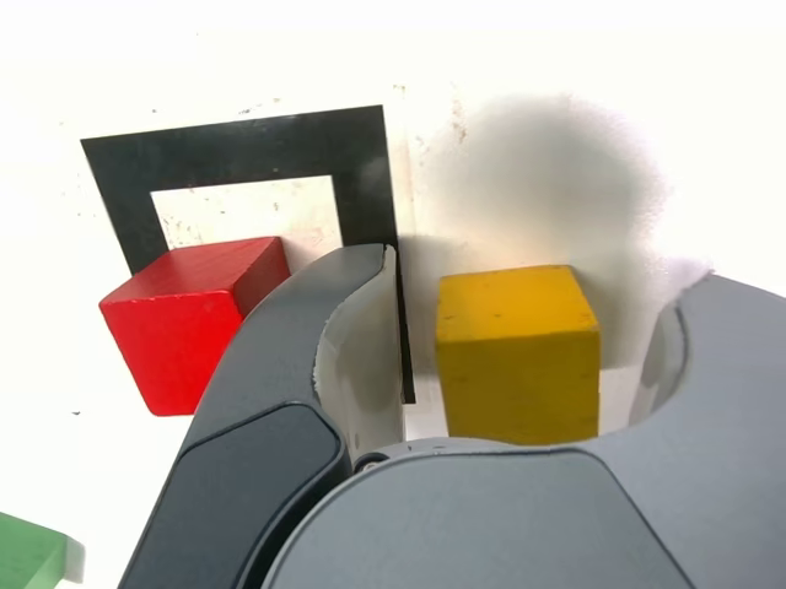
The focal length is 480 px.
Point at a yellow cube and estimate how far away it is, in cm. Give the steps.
Pixel: (517, 354)
Opposite edges: (436, 355), (599, 355)
Apparent span = 599 − 436 = 163 px
True span ≈ 4.0 cm
Depth = focal length × true span / apparent span = 480 × 4.0 / 163 = 11.8 cm
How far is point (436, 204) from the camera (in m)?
0.145
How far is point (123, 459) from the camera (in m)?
0.218
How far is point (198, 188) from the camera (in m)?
0.152
